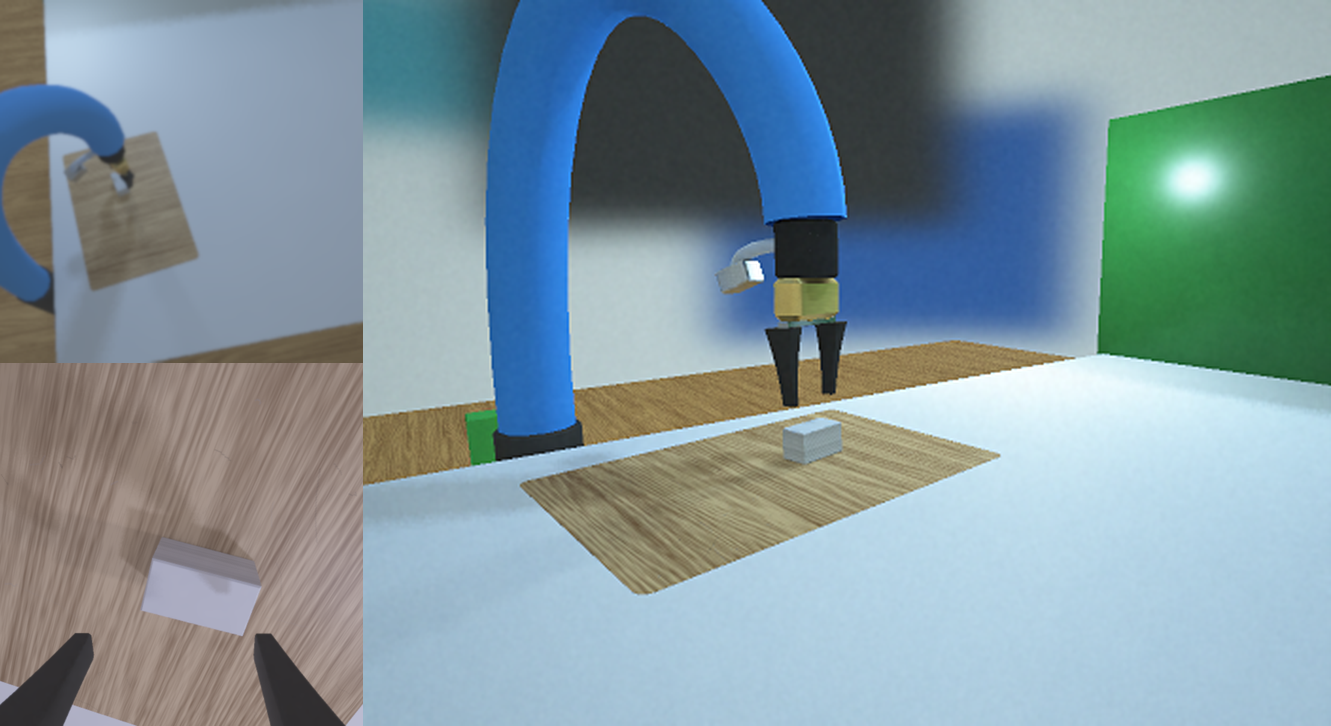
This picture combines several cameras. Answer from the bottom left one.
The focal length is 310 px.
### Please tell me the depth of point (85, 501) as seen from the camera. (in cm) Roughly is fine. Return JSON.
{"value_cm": 18}

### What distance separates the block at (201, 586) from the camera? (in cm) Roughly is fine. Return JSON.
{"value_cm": 15}

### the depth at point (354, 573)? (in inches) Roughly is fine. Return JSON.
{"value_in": 7}

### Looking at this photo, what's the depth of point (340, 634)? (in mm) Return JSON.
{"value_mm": 191}

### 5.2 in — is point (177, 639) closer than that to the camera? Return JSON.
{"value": false}

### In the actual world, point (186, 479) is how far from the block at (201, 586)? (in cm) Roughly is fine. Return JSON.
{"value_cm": 6}

